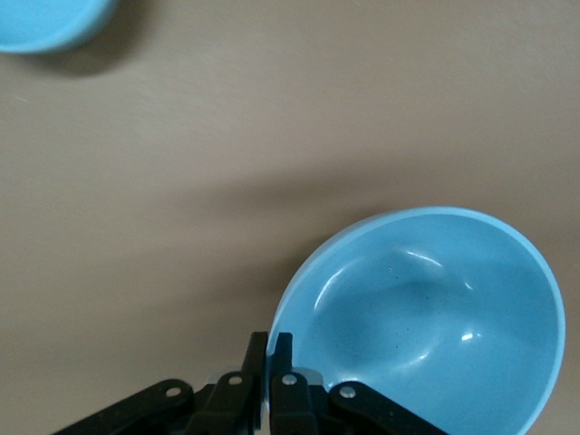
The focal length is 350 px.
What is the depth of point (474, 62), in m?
0.30
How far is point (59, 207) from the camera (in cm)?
28.4
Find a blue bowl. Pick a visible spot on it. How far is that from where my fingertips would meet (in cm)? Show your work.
Where the fingertips would meet: at (270, 354), depth ≈ 16.4 cm
Blue bowl: at (431, 305), depth ≈ 17.6 cm
Forward = object depth − fingertip depth = 17.6 − 16.4 = 1.2 cm
Right of the fingertips ≈ 8.0 cm
Down from the fingertips ≈ -2.0 cm
Total distance = √(forward² + right² + down²) = √(1.2² + 8.0² + (-2.0)²) = 8.3 cm
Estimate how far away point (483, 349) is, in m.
0.17
